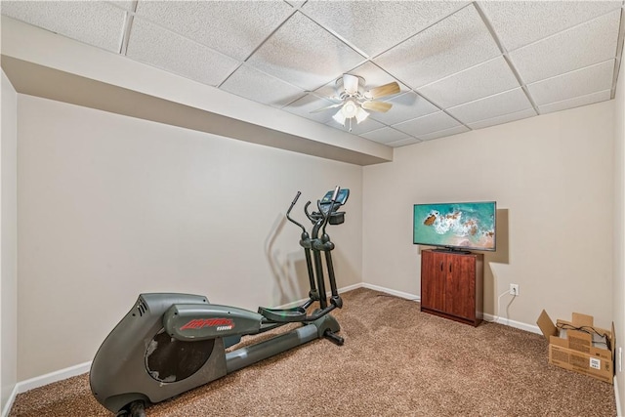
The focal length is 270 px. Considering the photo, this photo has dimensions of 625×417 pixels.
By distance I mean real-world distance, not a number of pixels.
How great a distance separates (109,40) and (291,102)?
1.44 metres

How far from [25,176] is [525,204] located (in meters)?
4.57

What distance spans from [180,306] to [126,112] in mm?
1747

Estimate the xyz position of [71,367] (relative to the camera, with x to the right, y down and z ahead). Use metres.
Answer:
(-1.89, 1.25, 2.09)

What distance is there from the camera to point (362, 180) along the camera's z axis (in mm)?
4625

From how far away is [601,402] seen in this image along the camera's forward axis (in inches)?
70.5

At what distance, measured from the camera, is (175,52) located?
6.08 feet

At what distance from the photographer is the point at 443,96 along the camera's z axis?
97.1 inches

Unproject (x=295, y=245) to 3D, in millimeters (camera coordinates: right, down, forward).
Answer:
(-229, 497, 3566)

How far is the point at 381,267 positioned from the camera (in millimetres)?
4340

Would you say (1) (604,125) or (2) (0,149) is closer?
(2) (0,149)

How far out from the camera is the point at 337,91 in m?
2.36

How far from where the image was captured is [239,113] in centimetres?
252

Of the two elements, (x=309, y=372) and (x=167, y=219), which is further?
(x=167, y=219)

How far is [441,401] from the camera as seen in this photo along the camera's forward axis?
5.92 ft

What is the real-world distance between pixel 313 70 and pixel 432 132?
6.82ft

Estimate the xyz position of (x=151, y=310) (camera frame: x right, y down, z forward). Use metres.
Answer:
(-0.98, 0.62, 1.62)

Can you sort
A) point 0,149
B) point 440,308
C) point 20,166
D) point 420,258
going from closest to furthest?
point 0,149, point 20,166, point 440,308, point 420,258

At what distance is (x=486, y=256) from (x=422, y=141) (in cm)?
175

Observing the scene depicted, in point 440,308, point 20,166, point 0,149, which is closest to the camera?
point 0,149

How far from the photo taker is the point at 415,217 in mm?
3625

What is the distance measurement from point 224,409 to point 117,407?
0.62 m

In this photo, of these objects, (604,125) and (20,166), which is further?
(604,125)
